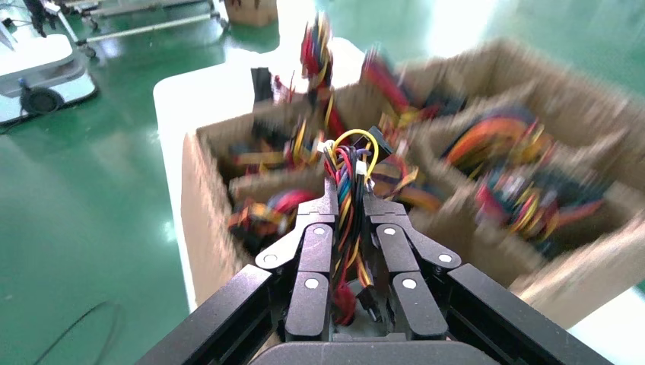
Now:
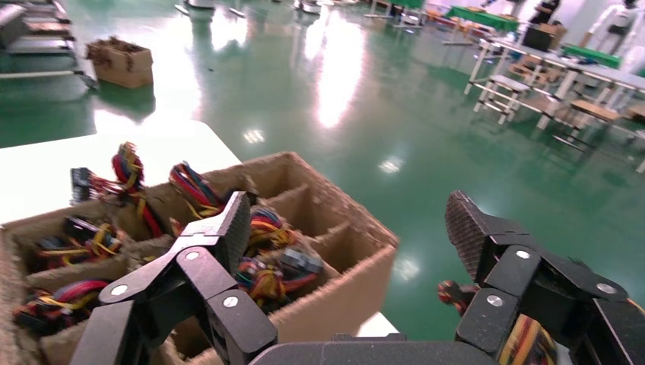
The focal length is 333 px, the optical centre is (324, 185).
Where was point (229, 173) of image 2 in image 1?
[426, 71]
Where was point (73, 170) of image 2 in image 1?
[253, 70]
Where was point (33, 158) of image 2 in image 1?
[196, 85]
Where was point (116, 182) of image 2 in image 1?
[305, 76]
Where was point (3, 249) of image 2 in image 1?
[202, 153]
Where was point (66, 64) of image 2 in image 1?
[205, 8]
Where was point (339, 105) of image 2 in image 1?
[479, 22]
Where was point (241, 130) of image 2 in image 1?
hidden
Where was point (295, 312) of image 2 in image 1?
[604, 259]
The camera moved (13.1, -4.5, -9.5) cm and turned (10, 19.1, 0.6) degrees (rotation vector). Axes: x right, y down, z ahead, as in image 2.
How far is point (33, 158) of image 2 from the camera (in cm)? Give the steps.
Match in image 1: (196, 85)
Lens distortion: small
With the camera's turn undone = (196, 85) rotated by (-10, -19.1, -0.6) degrees = (52, 134)
Disparity in y = 134 - 158 = -24 px
Pixels from centre = 134 - 185 = -51 px
Depth = (focal length × move down - pixels from centre × move ahead) / disparity = (333 × (-4.5) - (-51) × (-9.5)) / (-24) = (-1498.5 - 484.5) / (-24) = -1983 / (-24) = 82.6 cm
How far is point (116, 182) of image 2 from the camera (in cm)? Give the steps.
Match in image 1: (305, 76)
Lens distortion: small
With the camera's turn undone = (305, 76) rotated by (-10, -19.1, -0.6) degrees = (189, 133)
Disparity in x = 189 - 116 = 73 px
Pixels from centre = 189 - 324 = -135 px
Depth = (focal length × move right - pixels from centre × move ahead) / disparity = (333 × 13.1 - (-135) × (-9.5)) / 73 = (4362.3 - 1282.5) / 73 = 3079.8 / 73 = 42.2 cm
